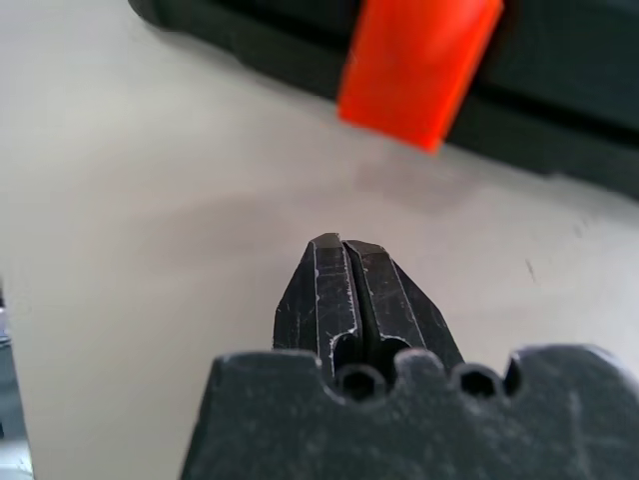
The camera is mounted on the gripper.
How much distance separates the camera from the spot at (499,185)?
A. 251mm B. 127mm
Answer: B
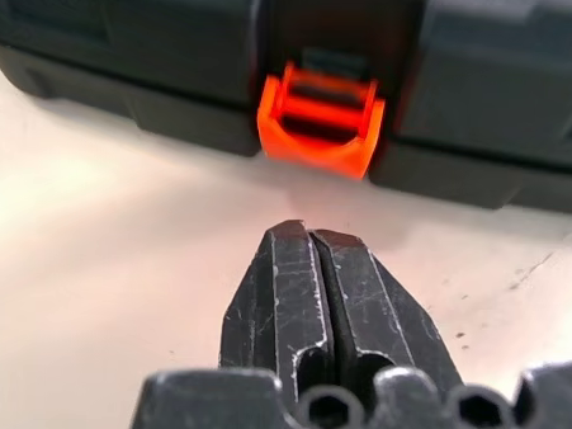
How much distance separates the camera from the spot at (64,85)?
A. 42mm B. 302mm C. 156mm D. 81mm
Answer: C
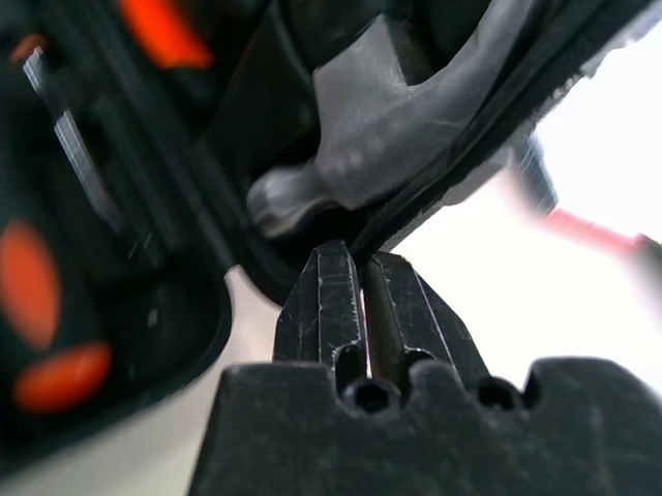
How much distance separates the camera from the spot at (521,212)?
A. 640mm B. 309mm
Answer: B
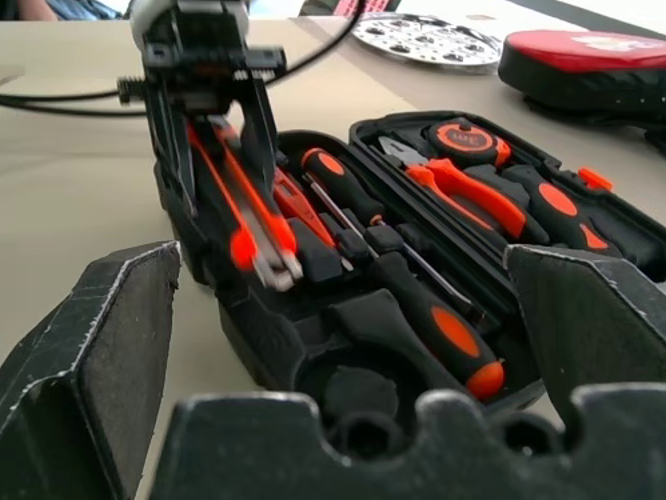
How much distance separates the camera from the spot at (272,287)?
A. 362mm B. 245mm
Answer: B
